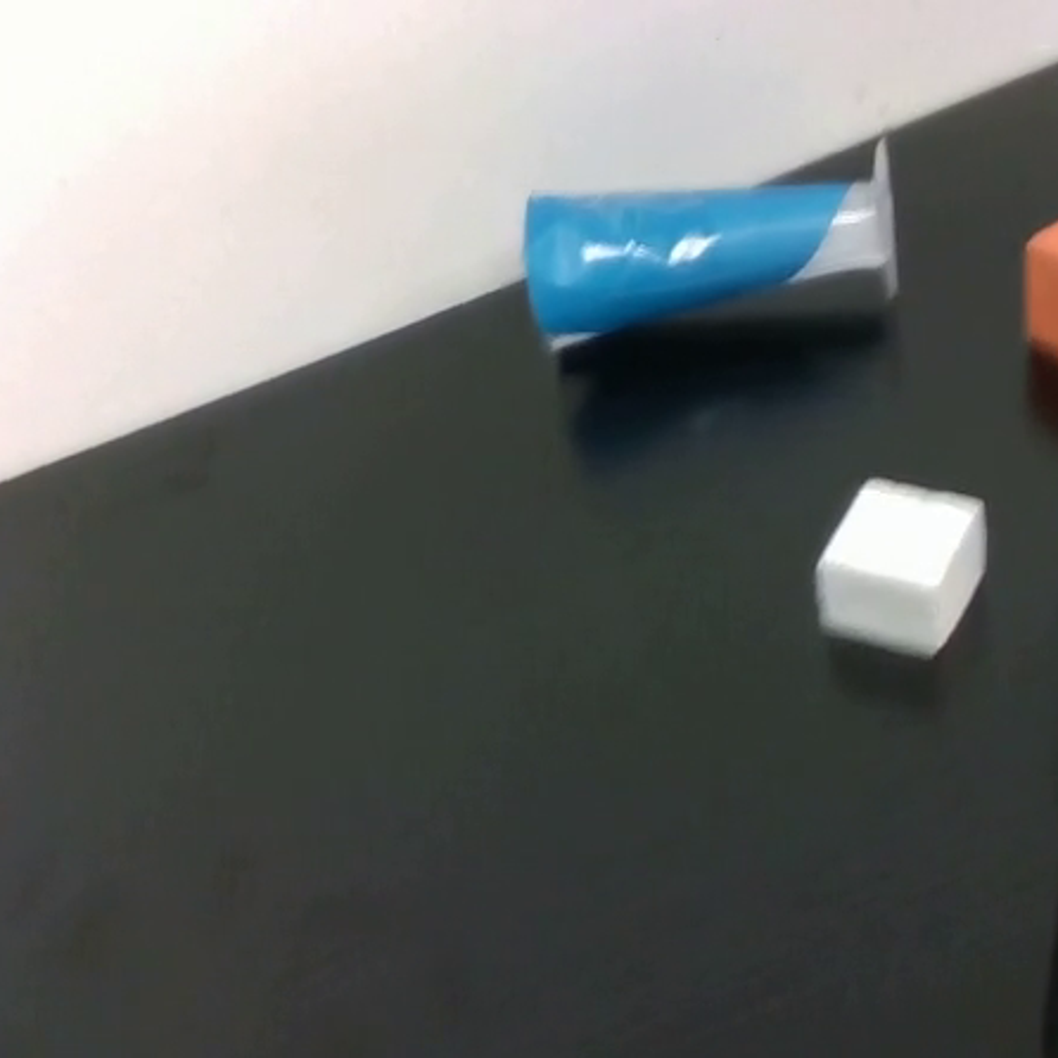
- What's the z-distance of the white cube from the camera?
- 40.4 cm, roughly.
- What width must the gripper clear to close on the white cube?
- Around 4.7 cm across.
